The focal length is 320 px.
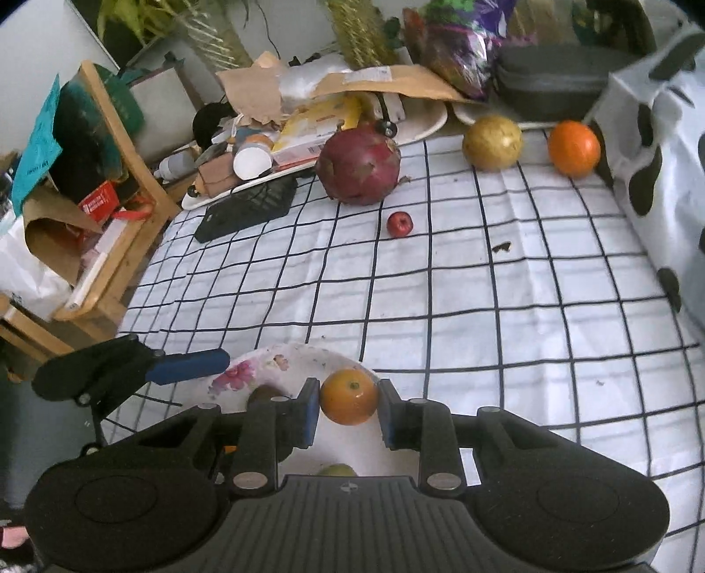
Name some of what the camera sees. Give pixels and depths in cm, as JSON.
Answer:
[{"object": "bright orange", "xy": [574, 148], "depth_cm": 20.5}, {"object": "black-gridded white tablecloth", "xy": [485, 287], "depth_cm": 21.6}, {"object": "small orange", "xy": [349, 396], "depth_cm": 12.4}, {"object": "tiny red fruit", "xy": [400, 224], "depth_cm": 26.1}, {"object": "golden round fruit", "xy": [492, 142], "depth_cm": 23.9}, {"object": "large dark red fruit", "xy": [359, 168], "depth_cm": 26.2}]

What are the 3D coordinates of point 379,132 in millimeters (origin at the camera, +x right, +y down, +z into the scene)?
(38, -215, 365)

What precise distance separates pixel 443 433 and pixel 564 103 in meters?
0.332

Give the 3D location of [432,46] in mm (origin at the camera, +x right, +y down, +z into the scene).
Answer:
(106, -329, 311)

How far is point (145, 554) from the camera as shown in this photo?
0.104 feet

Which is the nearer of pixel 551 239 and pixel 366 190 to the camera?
pixel 551 239

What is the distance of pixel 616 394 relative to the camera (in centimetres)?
14.0

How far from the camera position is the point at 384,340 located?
22.6 cm

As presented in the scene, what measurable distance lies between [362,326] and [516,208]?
16.1cm

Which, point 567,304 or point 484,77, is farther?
point 484,77

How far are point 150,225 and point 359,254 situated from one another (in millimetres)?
752

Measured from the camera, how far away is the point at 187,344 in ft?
1.006

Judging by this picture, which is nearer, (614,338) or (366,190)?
(614,338)

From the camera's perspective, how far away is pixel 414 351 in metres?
0.212

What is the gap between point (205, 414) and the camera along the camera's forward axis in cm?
8.3

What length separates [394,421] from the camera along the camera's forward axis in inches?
3.79

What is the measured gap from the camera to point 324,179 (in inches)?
11.17

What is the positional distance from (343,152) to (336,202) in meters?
0.075
